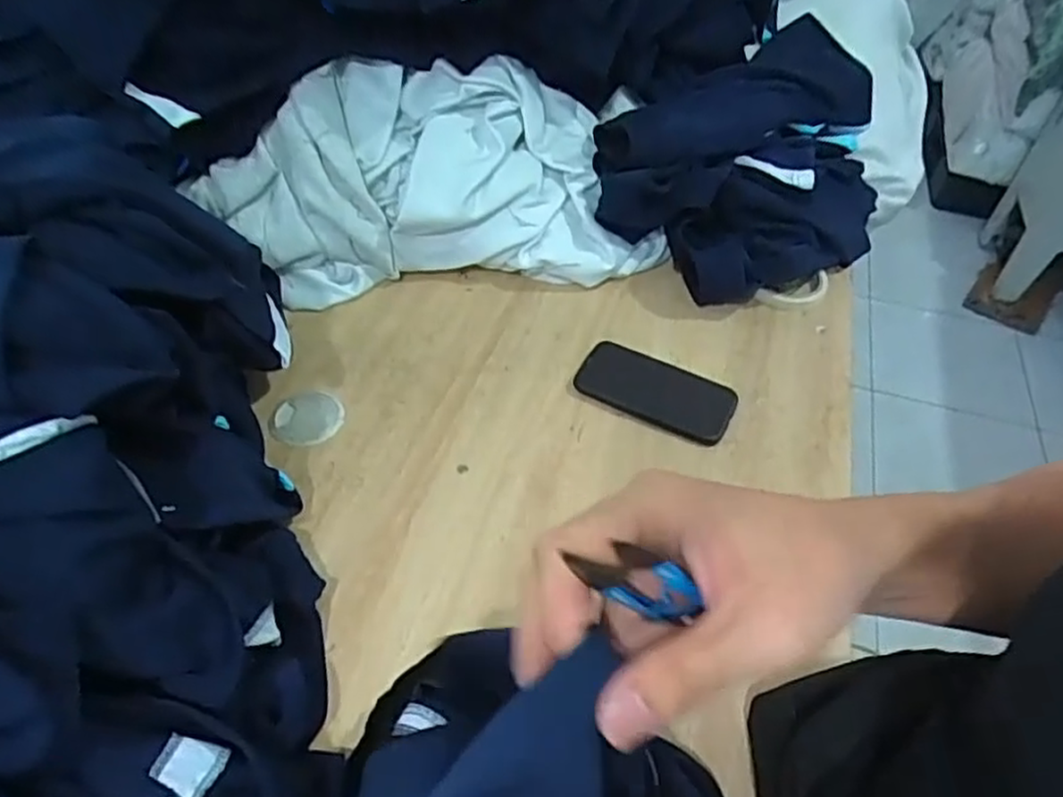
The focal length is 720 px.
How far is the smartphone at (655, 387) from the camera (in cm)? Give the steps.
Edge pixels: (581, 362), (730, 421)
True span across the line of sight ≈ 15.9 cm
Span in pixels = √((730 − 581)² + (421 − 362)²) = 160 px
Distance from the camera = focal length × true span ÷ span in pixels = 720 × 15.9 ÷ 160 = 71.5 cm
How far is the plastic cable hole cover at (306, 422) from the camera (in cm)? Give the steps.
Edge pixels: (269, 419), (344, 418)
True span across the line of sight ≈ 7.1 cm
Span in pixels = √((344 − 269)² + (419 − 418)²) = 75 px
Distance from the camera = focal length × true span ÷ span in pixels = 720 × 7.1 ÷ 75 = 68.2 cm
